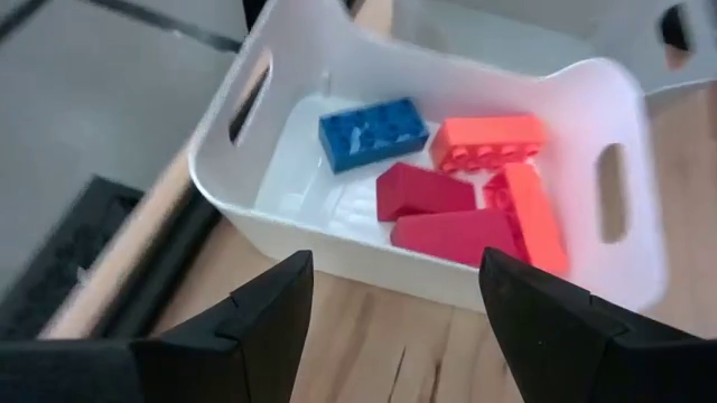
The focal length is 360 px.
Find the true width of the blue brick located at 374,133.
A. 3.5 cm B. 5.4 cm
A
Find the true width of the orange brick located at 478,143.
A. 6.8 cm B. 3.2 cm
B
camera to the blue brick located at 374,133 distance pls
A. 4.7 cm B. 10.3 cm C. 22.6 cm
C
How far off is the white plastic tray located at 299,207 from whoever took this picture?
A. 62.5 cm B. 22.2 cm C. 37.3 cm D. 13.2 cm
B
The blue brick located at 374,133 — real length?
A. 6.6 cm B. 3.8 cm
A
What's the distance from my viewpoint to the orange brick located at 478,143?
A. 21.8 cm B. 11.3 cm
A
